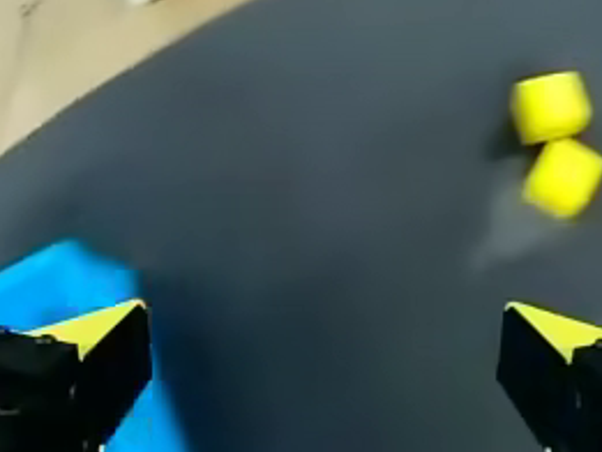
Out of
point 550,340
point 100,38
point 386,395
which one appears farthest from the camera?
point 100,38

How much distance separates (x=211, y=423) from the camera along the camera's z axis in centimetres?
28.2

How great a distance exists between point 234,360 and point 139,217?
12.2 centimetres

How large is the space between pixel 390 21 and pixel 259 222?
0.17 metres

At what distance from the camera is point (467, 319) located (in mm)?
262

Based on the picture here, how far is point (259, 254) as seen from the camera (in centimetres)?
30.4

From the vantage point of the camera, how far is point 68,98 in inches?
54.66

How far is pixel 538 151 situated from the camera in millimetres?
273

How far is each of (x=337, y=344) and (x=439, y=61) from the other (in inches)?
7.71

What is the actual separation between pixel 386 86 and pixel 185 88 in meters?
0.15

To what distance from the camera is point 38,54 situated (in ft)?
4.88

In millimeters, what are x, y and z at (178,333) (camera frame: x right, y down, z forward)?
(-78, 71, 303)

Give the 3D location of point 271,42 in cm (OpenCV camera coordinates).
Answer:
(-2.3, -13.6, 34.5)

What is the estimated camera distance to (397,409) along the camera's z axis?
259 millimetres

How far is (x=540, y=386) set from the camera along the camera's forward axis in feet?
0.28

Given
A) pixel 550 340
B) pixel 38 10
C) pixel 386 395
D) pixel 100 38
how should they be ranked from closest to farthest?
pixel 550 340
pixel 386 395
pixel 100 38
pixel 38 10

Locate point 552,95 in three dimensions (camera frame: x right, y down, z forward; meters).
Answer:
(0.147, -0.071, 0.249)

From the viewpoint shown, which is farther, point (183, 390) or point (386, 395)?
point (183, 390)

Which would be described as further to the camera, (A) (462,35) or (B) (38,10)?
(B) (38,10)

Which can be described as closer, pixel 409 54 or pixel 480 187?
pixel 480 187

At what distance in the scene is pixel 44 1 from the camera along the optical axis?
1568mm

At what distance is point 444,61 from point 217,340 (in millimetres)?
235

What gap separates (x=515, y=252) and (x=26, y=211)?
0.37 meters
